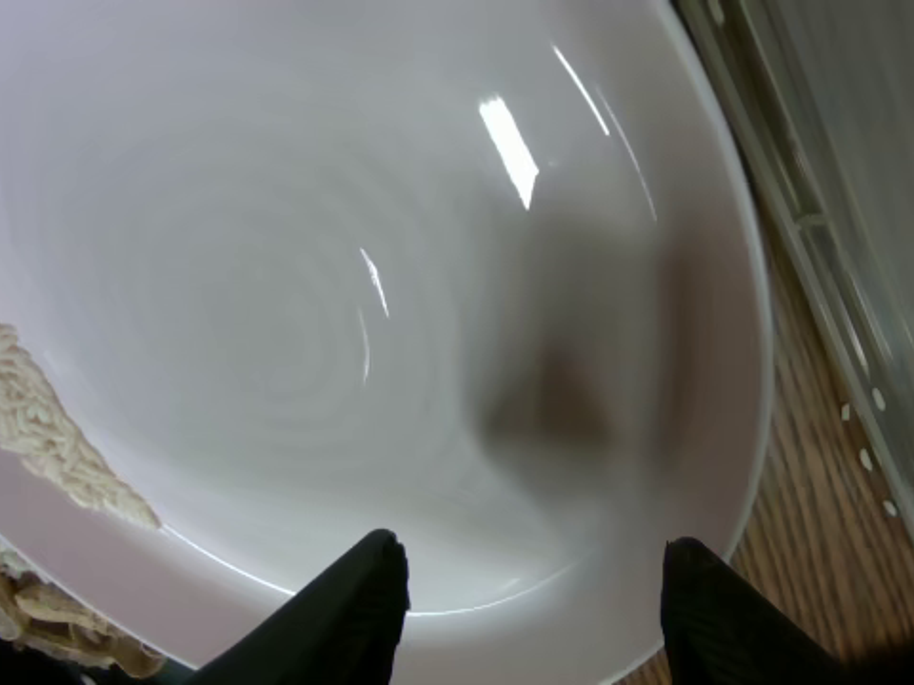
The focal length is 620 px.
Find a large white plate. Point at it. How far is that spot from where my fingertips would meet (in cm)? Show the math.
Where the fingertips would meet: at (530, 563), depth ≈ 9.5 cm
Large white plate: at (292, 208), depth ≈ 13.8 cm
Ahead = object depth − fingertip depth = 13.8 − 9.5 = 4.3 cm
Right of the fingertips ≈ -5.4 cm
Down from the fingertips ≈ -6.4 cm
Total distance = √(ahead² + right² + down²) = √(4.3² + (-5.4)² + (-6.4)²) = 9.4 cm
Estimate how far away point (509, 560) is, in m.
0.165
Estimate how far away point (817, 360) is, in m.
0.157
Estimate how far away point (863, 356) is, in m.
0.156
